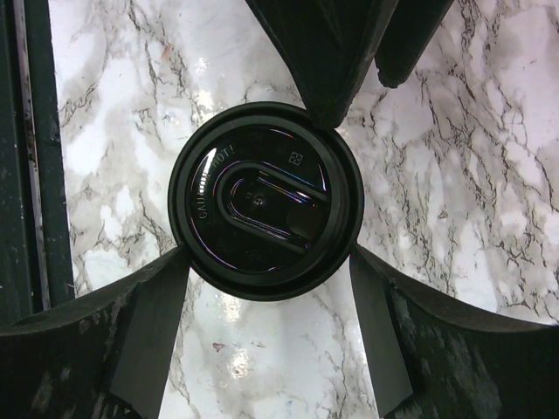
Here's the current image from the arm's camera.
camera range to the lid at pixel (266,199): 143mm
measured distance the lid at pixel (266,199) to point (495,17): 217mm
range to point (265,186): 143mm
